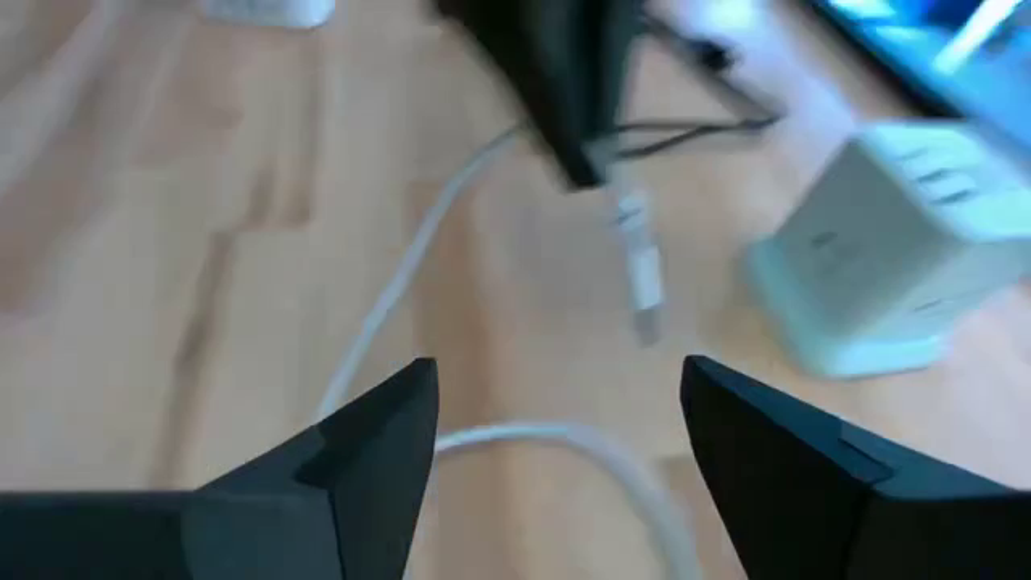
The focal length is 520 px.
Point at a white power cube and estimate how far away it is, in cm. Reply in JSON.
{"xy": [899, 242], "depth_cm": 19.8}
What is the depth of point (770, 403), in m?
0.082
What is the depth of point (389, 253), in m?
0.244
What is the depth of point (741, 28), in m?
0.483
